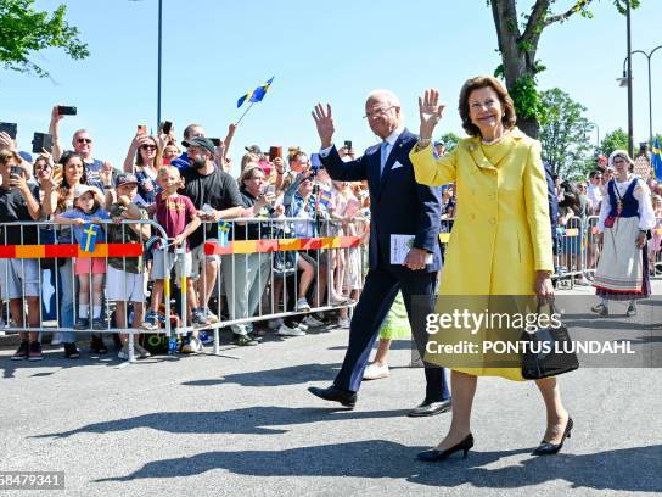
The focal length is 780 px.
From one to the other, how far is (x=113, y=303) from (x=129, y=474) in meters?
4.51

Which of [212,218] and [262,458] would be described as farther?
[212,218]

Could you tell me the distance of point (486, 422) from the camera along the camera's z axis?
503 cm

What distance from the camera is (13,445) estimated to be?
4666mm

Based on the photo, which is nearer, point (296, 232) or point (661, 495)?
point (661, 495)

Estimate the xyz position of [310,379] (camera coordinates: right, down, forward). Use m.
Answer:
(-0.17, 1.10, 6.60)

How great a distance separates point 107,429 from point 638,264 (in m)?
7.55

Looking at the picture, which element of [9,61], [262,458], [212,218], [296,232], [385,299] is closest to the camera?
[262,458]

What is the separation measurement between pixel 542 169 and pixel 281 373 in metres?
3.41

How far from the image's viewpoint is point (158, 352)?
26.1 feet

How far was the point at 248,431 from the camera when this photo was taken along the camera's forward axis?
4931mm

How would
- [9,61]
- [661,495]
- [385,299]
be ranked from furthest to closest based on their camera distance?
[9,61] > [385,299] > [661,495]

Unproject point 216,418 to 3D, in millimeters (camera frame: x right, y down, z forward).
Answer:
(-775, 1144, 5284)

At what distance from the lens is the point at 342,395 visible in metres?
5.34

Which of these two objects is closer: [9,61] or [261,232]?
[261,232]

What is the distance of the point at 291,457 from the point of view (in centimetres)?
436

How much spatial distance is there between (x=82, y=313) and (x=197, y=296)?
1.15 metres

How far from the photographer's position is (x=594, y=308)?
11.2m

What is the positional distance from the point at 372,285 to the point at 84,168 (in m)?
4.82

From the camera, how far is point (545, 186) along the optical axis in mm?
4231

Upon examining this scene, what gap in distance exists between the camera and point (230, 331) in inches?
373

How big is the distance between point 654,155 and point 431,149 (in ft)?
70.4

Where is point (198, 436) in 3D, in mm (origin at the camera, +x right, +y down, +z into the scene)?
(-811, 1155, 4815)
